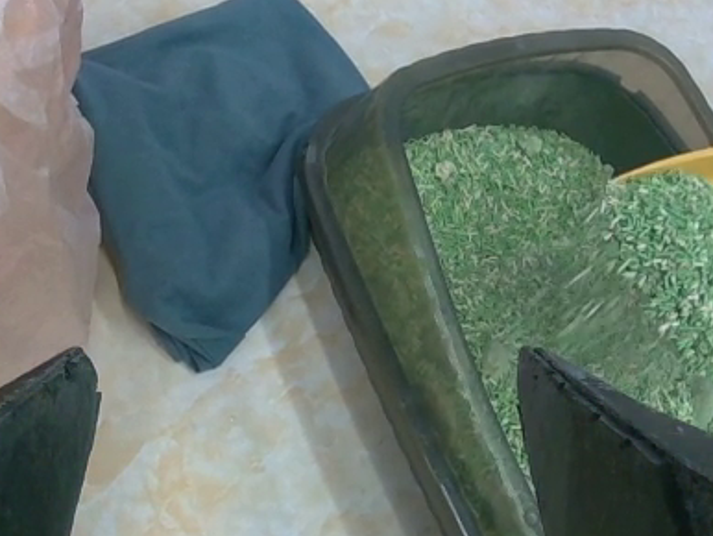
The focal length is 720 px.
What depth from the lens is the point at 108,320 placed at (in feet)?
1.246

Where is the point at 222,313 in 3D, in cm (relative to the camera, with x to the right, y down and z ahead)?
(-7.2, 2.4, 38.0)

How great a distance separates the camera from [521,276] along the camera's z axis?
1.425 feet

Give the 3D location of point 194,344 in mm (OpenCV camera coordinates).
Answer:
(-84, 40, 371)

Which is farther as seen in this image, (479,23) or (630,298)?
(479,23)

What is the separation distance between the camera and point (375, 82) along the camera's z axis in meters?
0.518

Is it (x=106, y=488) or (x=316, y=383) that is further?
(x=316, y=383)

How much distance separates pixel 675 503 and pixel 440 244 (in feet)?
1.161

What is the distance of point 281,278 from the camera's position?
41.0 cm

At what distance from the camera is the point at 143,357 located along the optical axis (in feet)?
1.237

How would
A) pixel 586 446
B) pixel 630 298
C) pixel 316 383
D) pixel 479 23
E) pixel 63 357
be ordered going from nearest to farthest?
pixel 586 446 → pixel 63 357 → pixel 630 298 → pixel 316 383 → pixel 479 23

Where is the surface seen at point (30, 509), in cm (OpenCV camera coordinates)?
(-5.2, 3.8, 11.0)

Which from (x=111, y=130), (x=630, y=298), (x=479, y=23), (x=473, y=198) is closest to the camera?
(x=630, y=298)

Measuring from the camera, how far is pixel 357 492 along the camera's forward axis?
0.377 metres

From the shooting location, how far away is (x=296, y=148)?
42.7cm

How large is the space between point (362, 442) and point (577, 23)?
415 mm

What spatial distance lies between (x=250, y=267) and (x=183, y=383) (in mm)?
72

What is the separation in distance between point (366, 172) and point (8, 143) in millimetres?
211

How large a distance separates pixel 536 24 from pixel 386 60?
14.8cm

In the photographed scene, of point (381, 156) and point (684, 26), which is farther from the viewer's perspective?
point (684, 26)

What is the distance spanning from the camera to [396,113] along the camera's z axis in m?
0.359

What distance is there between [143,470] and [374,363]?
5.00 inches

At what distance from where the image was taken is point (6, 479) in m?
0.102
